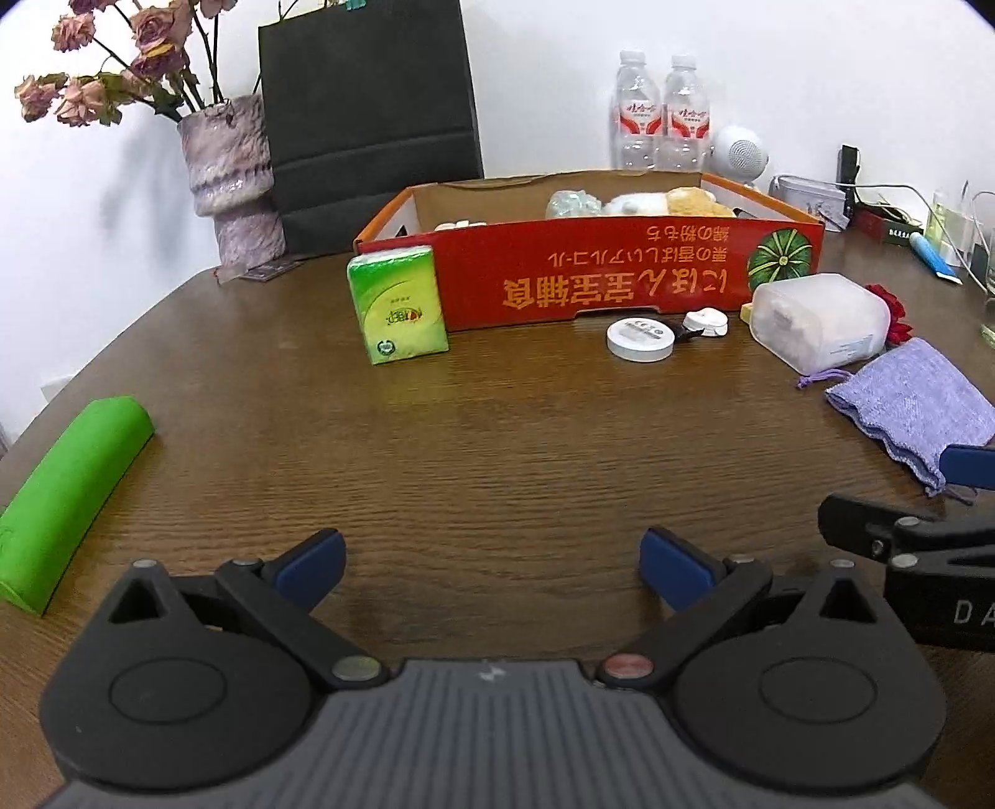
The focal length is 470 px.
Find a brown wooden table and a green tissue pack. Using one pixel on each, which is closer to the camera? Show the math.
Brown wooden table: at (497, 448), depth ≈ 20.4 cm
Green tissue pack: at (398, 310), depth ≈ 25.4 cm
Depths: 20.4 < 25.4
Answer: brown wooden table
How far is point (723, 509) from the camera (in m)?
0.162
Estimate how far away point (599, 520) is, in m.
0.166
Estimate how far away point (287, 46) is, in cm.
36.2
